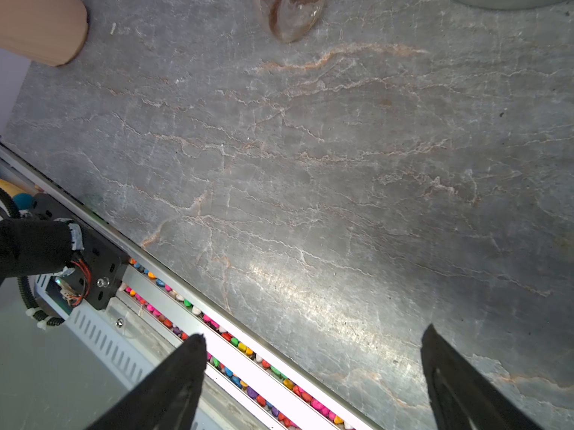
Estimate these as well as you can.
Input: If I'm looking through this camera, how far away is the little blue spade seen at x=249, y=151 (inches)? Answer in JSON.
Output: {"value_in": null}
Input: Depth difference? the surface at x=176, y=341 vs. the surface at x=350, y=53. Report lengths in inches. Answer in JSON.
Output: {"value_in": 2.3}
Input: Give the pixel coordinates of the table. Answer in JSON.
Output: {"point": [378, 162]}
